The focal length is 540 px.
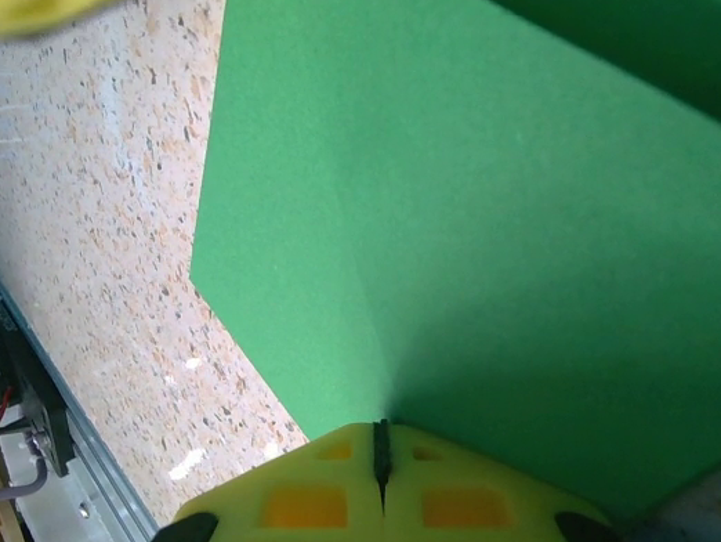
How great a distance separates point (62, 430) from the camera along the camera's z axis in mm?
332

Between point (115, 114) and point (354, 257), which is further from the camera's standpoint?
point (115, 114)

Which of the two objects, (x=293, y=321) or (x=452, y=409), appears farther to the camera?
(x=293, y=321)

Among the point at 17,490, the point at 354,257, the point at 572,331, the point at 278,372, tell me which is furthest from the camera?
the point at 17,490

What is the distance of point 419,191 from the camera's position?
0.072 metres

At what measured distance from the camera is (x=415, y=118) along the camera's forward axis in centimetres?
6.9

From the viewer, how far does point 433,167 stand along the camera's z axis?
0.227ft

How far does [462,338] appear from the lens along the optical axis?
74 mm

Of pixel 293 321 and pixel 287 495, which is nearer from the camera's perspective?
pixel 287 495

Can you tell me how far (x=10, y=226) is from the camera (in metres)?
0.294

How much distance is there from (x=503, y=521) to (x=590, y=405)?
1.8 centimetres

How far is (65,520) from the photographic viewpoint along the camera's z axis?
0.432 m

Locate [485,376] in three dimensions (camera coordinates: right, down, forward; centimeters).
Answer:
(1.7, 1.4, 7.3)

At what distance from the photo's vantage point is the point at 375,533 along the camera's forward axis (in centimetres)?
5.9

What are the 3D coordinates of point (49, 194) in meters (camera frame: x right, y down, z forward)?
(-0.125, -0.031, 0.218)

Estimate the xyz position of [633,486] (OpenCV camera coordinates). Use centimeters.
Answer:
(3.1, 2.5, 6.2)

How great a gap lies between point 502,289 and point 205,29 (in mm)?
75

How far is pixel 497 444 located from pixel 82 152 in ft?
0.518

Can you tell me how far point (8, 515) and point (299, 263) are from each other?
65.02 inches

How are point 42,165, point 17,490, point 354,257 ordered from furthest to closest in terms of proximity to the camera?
point 17,490 → point 42,165 → point 354,257

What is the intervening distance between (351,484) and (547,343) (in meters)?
0.031

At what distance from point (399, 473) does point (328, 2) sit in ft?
0.213

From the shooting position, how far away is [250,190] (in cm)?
10.2
